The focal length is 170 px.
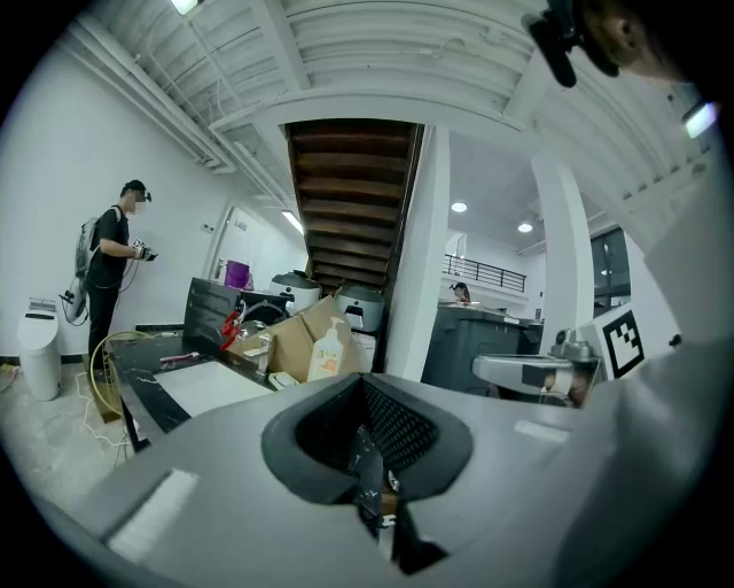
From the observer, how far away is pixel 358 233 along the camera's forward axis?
2.142 meters

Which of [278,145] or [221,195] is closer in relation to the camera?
[278,145]

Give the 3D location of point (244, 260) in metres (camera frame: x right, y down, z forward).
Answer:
(-2.170, -0.568, 2.774)

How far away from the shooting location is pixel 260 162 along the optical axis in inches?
72.98

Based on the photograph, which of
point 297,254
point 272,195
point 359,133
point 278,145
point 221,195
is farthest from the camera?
point 297,254

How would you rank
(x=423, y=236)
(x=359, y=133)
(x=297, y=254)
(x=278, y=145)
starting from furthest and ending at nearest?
(x=297, y=254) > (x=278, y=145) > (x=359, y=133) > (x=423, y=236)

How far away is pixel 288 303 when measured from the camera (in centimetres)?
159.1

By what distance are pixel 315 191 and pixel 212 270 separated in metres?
1.962

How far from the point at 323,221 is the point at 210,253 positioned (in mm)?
1789

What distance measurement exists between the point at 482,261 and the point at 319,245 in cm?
508.3

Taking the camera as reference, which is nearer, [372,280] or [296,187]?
[296,187]

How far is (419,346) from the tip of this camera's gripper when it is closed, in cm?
80.7

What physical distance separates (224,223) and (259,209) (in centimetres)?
88.4

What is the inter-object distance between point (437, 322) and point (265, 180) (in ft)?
9.304

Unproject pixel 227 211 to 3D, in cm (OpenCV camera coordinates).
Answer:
(-214.3, -125.0, 217.0)

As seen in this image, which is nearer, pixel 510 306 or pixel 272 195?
pixel 272 195

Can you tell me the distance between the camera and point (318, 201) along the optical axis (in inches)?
78.23

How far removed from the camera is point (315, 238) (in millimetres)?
2425

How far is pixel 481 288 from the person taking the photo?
4976mm

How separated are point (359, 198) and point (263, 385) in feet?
6.306

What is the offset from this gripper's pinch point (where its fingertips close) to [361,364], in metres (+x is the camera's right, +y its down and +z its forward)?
(-0.024, 0.488, 1.109)

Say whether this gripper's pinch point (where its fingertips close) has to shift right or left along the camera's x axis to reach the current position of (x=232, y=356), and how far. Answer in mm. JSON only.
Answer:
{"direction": "left", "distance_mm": 625}

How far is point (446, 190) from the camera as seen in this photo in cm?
91.5

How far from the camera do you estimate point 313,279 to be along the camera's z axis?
9.641 feet

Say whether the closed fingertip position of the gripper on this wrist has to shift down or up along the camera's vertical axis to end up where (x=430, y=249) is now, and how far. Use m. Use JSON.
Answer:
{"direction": "up", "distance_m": 0.277}

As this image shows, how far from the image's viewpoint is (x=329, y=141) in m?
1.385

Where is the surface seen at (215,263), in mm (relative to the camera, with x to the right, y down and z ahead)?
(-2274, -424, 2153)
